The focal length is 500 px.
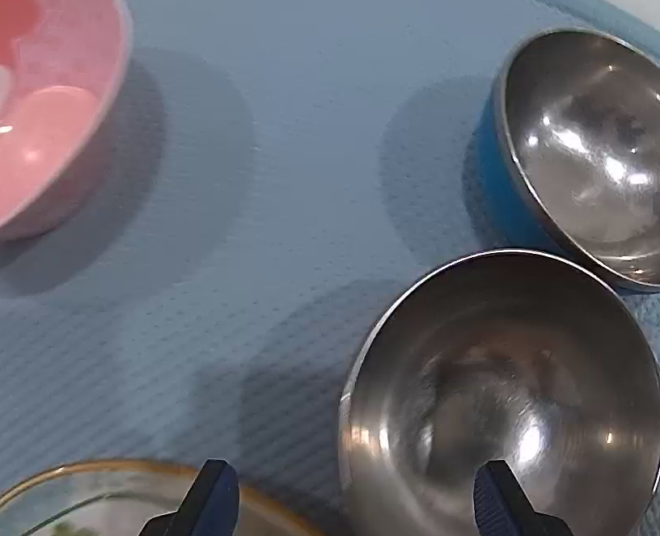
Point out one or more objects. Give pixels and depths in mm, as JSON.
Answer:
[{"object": "light blue quilted mat", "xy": [277, 46], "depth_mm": 238}, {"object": "magenta-sided steel bowl", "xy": [503, 418], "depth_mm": 180}, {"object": "gold-rimmed plate", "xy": [66, 474], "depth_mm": 158}, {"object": "blue-sided steel bowl", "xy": [608, 159], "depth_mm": 217}]

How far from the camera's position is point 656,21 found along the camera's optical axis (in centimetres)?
28.1

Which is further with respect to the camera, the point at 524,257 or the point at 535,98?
the point at 535,98

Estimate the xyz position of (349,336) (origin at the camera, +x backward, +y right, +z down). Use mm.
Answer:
(-207, 8, 29)

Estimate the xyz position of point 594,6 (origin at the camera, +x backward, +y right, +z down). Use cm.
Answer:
(-27.5, 17.7, -19.0)

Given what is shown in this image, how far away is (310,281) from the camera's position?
0.212m

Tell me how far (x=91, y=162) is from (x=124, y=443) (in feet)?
0.399

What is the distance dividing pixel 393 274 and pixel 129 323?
0.116 metres

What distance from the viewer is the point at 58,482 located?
0.158 metres

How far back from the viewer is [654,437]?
6.04 inches

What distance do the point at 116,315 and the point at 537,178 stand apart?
20.2cm

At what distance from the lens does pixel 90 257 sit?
0.675 ft

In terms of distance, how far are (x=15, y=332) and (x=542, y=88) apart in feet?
0.887

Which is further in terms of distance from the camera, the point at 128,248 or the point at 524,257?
the point at 128,248

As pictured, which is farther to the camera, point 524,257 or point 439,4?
point 439,4

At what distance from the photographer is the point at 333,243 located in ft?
0.711

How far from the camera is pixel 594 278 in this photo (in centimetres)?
15.5

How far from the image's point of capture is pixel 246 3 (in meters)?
0.243
